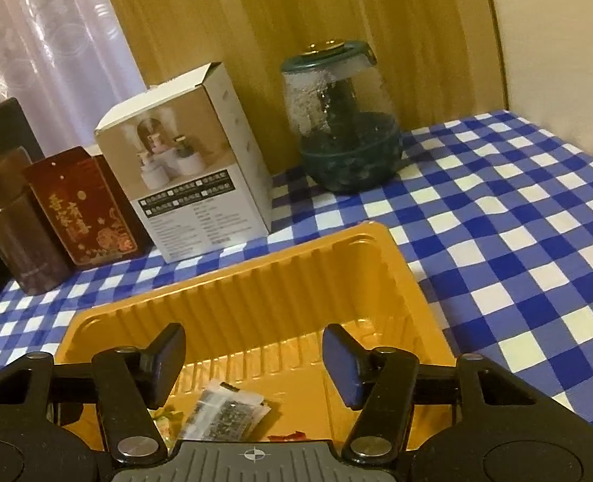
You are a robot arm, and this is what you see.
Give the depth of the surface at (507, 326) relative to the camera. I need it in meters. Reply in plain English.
The distance between the camera and the surface at (507, 326) comes out to 0.256 m.
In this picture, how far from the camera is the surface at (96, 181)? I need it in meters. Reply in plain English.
The picture puts the surface at (96, 181) at a depth of 0.433 m.
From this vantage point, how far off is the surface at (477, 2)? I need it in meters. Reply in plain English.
Measured from the camera, the surface at (477, 2) is 0.458 m away.
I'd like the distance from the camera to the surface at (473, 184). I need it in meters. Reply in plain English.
The camera is separated from the surface at (473, 184) by 0.409 m.
